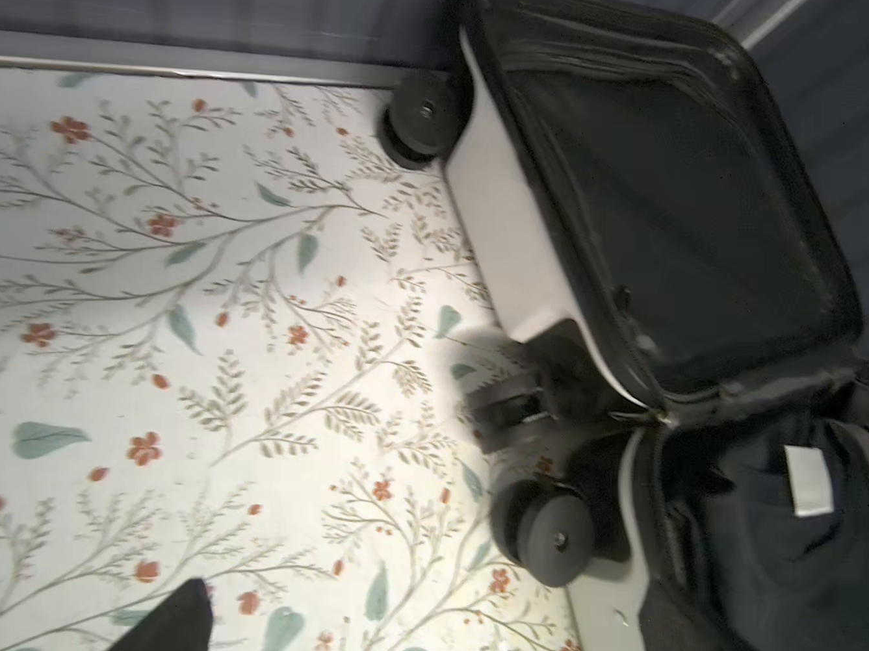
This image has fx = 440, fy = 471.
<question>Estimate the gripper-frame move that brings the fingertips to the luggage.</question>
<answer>Right: 0.069 m, up: 0.020 m, forward: 0.251 m</answer>
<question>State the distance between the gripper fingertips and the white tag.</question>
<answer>0.377 m</answer>
